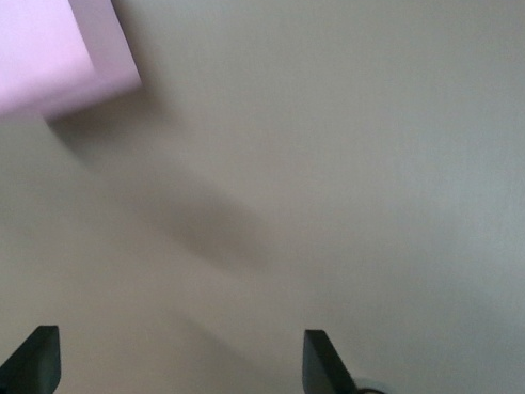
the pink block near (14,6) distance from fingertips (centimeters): 14.5
